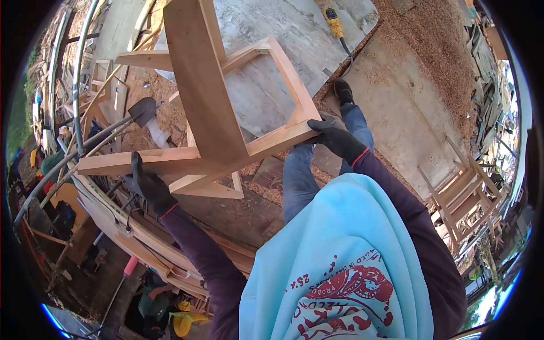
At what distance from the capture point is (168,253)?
82.8 centimetres

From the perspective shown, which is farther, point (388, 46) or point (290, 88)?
point (388, 46)

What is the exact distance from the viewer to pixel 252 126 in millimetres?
842

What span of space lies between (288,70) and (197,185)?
48.5 centimetres

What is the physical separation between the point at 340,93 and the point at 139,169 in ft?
3.552

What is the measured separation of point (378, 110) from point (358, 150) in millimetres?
897

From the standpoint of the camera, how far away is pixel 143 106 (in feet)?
4.151

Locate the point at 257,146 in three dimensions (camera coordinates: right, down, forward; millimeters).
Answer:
(-42, -57, 461)

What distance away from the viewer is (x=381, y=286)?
0.111 meters

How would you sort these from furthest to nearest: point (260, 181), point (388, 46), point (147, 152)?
point (260, 181) > point (388, 46) > point (147, 152)

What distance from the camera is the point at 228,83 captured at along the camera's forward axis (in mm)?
714

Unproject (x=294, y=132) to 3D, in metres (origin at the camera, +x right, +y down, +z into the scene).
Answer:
(0.055, -0.092, 0.444)

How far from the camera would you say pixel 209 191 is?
62.1 centimetres

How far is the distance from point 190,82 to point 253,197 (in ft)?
4.520

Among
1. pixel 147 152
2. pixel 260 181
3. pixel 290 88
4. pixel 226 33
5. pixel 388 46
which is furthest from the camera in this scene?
pixel 260 181

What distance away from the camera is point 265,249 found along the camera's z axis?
214 millimetres

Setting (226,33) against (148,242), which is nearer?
(226,33)

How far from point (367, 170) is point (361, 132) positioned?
1.412ft

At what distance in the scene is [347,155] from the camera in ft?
1.308

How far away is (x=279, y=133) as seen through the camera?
449 millimetres

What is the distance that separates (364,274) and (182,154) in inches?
15.83

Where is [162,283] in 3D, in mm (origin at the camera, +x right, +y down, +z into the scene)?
(-1184, 1244, 1273)
